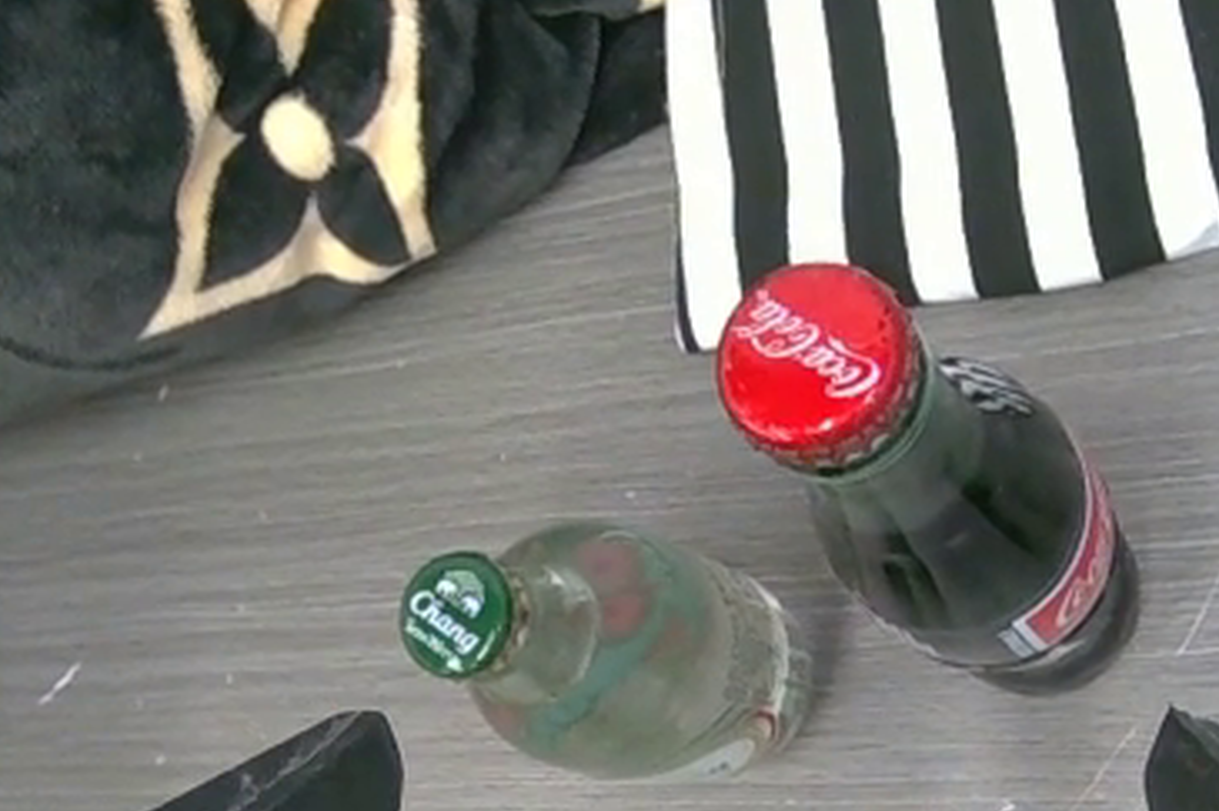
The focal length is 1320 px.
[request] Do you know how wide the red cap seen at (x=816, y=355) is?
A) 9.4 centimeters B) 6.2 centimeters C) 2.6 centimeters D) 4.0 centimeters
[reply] C
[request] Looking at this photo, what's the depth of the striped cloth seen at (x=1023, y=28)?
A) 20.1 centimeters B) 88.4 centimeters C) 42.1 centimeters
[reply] C
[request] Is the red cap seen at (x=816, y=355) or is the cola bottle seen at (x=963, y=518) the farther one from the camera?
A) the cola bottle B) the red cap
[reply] A
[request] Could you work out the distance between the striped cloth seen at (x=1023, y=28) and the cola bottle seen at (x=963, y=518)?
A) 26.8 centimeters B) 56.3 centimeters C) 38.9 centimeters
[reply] A
